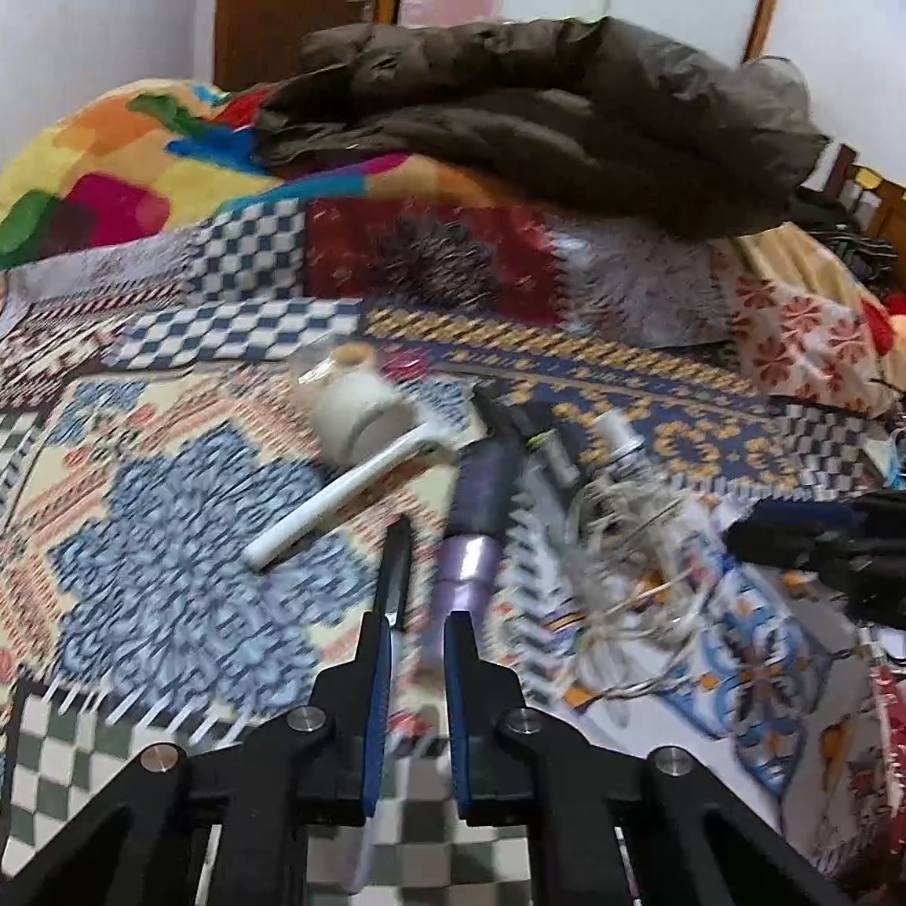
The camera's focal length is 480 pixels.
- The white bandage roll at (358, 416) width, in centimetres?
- 3.5cm
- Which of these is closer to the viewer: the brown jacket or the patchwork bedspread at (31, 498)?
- the patchwork bedspread
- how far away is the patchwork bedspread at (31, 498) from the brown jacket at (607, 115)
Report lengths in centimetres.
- 43.6cm
